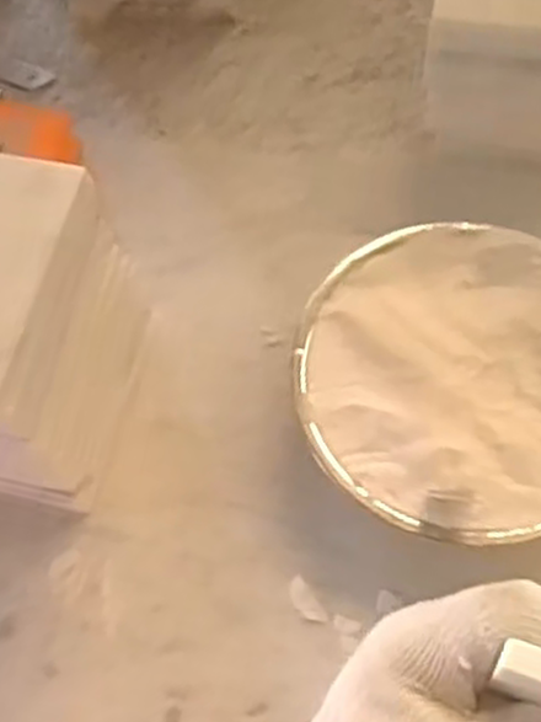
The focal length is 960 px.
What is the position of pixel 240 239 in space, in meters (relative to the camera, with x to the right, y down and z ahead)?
(-0.016, -0.064, 0.505)

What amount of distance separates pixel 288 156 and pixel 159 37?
120 mm

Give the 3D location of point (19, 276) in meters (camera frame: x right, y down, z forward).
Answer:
(-0.088, -0.030, 0.338)

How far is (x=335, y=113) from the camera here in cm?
54.6

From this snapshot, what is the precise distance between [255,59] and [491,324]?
23.9 cm

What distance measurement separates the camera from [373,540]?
42.0cm

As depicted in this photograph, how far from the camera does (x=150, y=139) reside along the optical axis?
0.538m

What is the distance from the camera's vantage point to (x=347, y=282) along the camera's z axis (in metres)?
0.432

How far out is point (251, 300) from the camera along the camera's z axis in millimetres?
486

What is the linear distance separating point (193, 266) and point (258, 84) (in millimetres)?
132

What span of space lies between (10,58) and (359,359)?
313mm

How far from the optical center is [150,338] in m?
0.470

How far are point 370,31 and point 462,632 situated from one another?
1.256 feet

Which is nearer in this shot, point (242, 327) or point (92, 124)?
point (242, 327)

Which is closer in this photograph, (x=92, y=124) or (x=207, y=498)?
(x=207, y=498)

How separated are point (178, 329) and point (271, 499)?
10.0 centimetres

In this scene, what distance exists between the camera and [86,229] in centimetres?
37.2

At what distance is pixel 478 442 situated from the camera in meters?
0.399

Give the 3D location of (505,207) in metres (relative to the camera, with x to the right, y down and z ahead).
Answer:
(0.125, -0.082, 0.507)

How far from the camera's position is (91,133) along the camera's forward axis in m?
0.536
